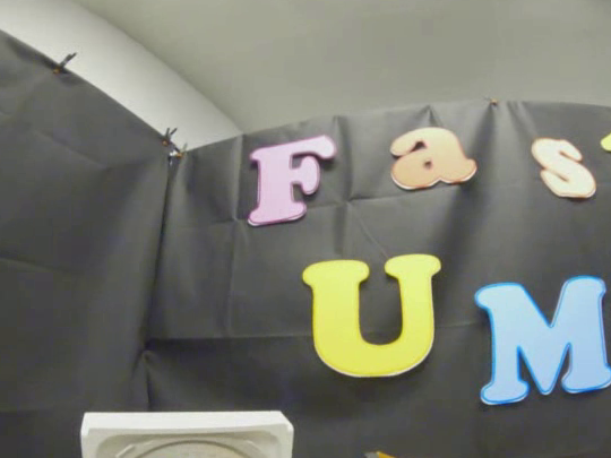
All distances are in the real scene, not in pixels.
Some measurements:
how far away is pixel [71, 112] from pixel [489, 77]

257 cm

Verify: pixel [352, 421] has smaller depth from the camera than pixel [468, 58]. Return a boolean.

true

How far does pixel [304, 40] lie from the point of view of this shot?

245 cm

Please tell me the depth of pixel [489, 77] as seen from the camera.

220 cm

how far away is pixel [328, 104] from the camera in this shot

308 cm

